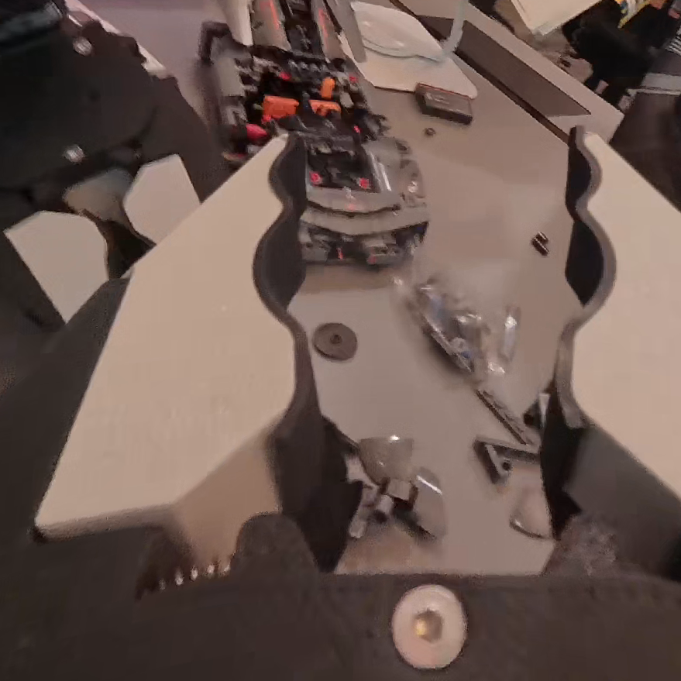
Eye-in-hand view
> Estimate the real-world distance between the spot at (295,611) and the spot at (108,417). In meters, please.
0.033
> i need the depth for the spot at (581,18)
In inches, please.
76.9
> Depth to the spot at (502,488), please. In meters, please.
0.308
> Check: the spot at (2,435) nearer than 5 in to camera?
yes
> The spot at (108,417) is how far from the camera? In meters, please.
0.079
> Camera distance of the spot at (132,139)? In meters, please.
0.236
